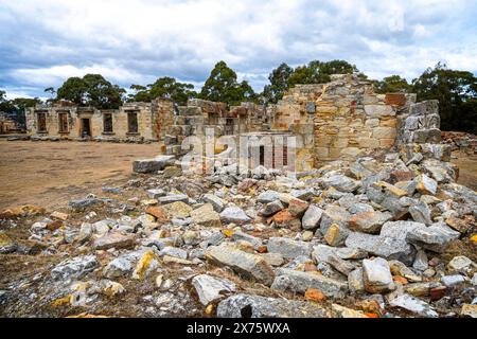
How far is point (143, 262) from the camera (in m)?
2.39
